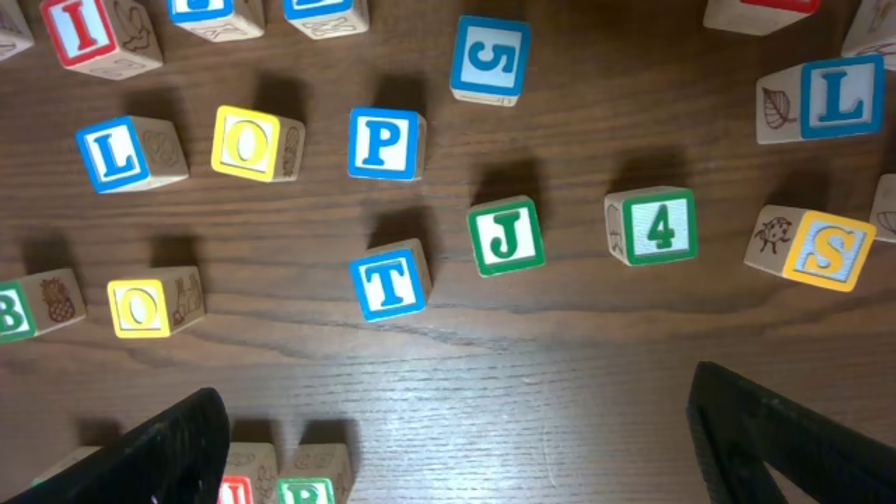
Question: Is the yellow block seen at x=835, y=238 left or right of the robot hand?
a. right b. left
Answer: a. right

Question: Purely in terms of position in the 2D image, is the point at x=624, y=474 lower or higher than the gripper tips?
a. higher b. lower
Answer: b. lower

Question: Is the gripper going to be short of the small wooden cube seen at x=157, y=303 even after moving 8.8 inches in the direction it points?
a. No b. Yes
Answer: a. No

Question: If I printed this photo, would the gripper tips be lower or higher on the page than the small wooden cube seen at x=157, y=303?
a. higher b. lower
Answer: b. lower

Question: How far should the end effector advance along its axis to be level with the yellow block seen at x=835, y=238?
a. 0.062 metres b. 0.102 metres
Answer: b. 0.102 metres

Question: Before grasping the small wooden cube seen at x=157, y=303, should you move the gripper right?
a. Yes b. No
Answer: b. No

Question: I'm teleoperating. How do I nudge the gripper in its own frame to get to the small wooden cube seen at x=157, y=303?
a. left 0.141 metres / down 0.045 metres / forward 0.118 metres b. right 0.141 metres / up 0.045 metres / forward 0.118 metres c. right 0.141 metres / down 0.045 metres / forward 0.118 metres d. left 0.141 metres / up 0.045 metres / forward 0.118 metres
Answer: a. left 0.141 metres / down 0.045 metres / forward 0.118 metres

